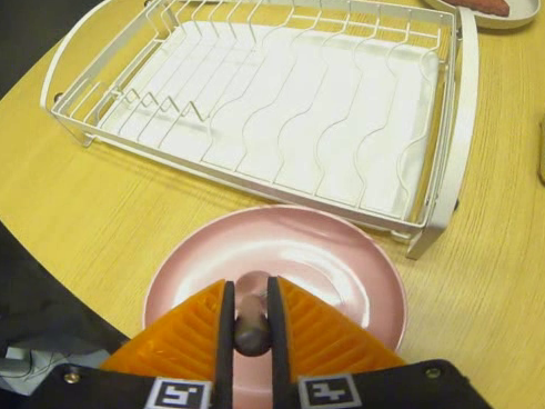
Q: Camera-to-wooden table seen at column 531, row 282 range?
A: 230 mm
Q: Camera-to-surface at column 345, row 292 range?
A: 266 mm
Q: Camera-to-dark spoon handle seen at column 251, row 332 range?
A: 116 mm
